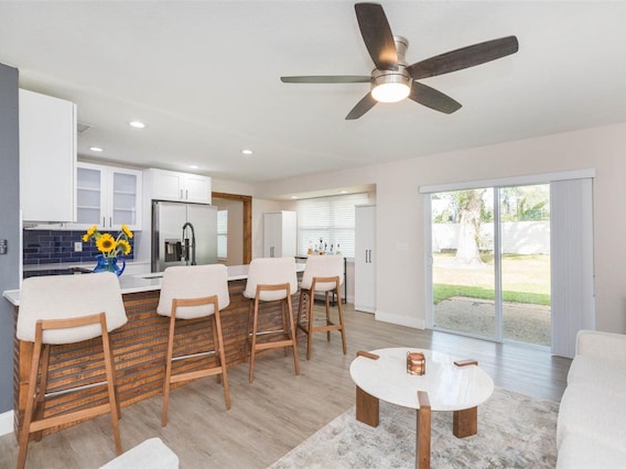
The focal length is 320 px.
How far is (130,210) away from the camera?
499 centimetres

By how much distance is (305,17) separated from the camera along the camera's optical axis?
1665mm

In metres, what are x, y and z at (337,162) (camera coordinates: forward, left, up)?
(5.00, -0.41, 1.15)

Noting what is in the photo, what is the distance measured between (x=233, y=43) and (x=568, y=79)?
2.38 meters

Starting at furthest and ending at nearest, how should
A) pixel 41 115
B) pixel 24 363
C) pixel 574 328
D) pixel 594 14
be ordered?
pixel 574 328, pixel 41 115, pixel 24 363, pixel 594 14

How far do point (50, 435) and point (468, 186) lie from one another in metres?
4.67

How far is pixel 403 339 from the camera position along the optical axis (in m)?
3.98

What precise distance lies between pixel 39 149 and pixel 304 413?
2.78 metres

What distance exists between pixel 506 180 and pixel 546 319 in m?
1.76

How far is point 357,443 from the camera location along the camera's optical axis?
1974 millimetres

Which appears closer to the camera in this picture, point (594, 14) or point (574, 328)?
point (594, 14)

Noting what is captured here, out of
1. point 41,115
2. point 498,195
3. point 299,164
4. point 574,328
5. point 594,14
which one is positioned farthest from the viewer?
point 299,164

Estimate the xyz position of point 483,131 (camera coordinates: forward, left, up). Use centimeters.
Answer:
(339, -188, 113)

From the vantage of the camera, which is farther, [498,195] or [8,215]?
[498,195]

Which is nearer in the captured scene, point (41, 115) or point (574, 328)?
point (41, 115)

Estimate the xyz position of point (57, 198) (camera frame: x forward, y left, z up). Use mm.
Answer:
(2522, 1954, 275)

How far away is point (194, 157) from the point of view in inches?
185

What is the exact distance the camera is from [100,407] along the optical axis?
196 cm

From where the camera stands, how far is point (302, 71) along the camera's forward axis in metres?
2.24

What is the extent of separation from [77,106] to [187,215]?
8.25 ft

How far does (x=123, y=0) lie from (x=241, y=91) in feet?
3.43

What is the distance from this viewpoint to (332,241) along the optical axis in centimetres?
660

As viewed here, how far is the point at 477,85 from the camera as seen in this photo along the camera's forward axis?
92.8 inches
